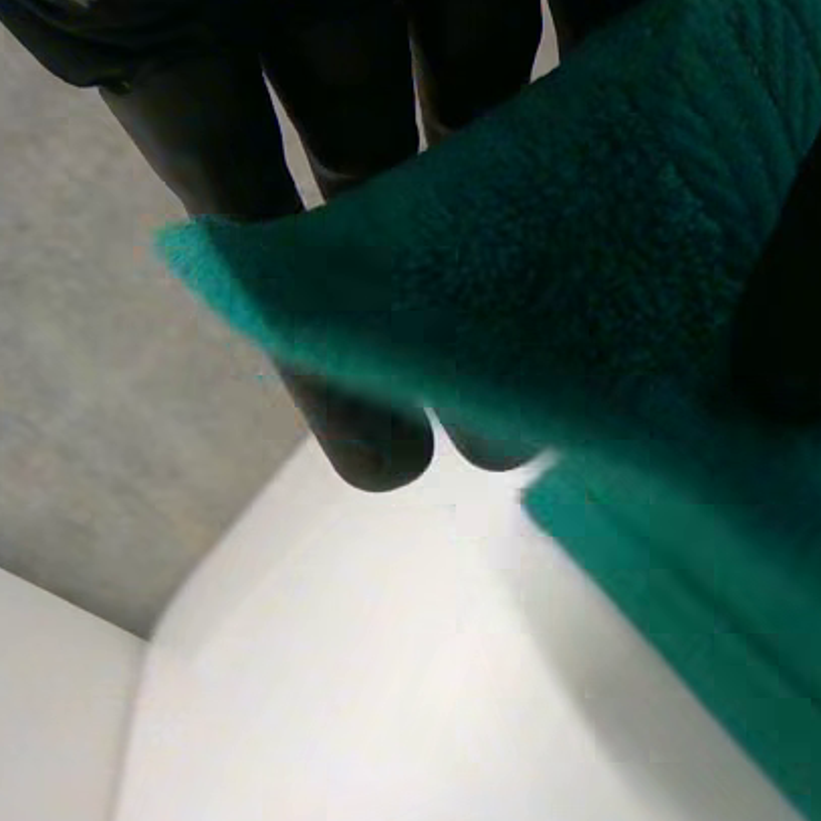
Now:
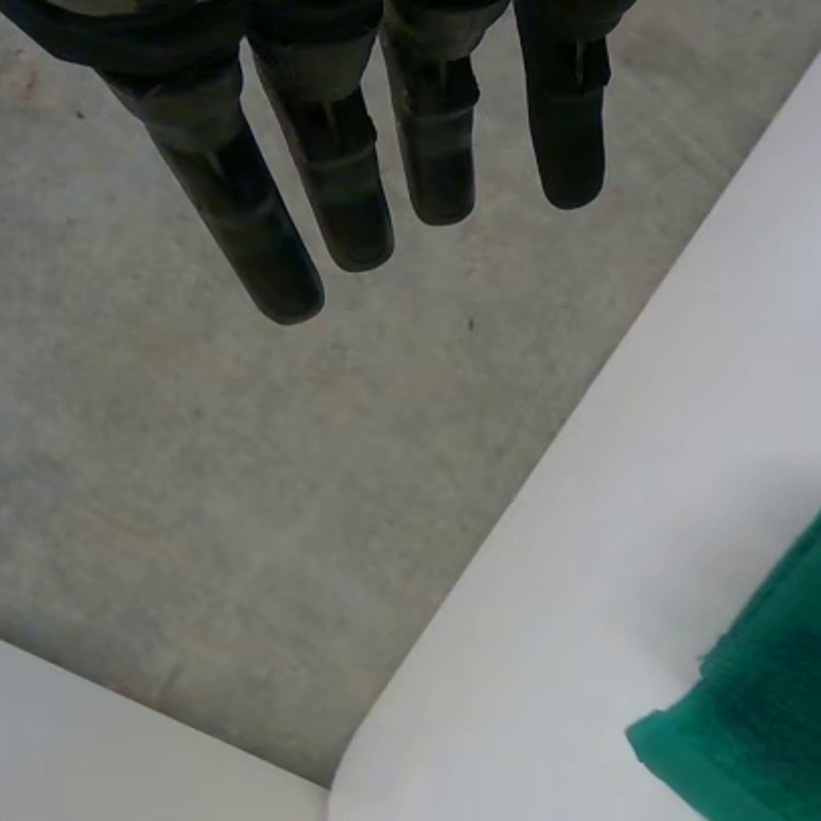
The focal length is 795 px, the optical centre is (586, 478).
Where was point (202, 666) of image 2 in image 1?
[13, 503]
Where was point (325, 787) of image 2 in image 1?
[143, 638]
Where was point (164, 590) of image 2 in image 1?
out of view
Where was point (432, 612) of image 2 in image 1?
[273, 473]
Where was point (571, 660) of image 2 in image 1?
[399, 507]
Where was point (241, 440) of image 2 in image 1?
[72, 265]
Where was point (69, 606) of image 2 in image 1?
out of view
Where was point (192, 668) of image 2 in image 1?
[1, 504]
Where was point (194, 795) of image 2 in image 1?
out of view
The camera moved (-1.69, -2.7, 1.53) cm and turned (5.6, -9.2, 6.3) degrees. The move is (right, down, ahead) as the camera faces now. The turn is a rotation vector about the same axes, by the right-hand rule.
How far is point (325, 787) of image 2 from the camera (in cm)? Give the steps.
In image 1: (143, 638)
Lens distortion: small
Without the rotation = (143, 638) rotated by (-5.6, 9.2, -6.3) degrees = (311, 746)
Disparity in y = 746 - 787 = -41 px
Pixels from centre = 746 - 478 = 268 px
Depth = (focal length * move down - pixels from centre * move ahead) / disparity = (795 * (-2.7) - 268 * 1.53) / (-41) = (-2146.5 - 410.04) / (-41) = -2556.54 / (-41) = 62.4 cm
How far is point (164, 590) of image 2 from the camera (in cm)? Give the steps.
In image 1: out of view, so can't triangulate
Depth by eye ~ 56.1 cm
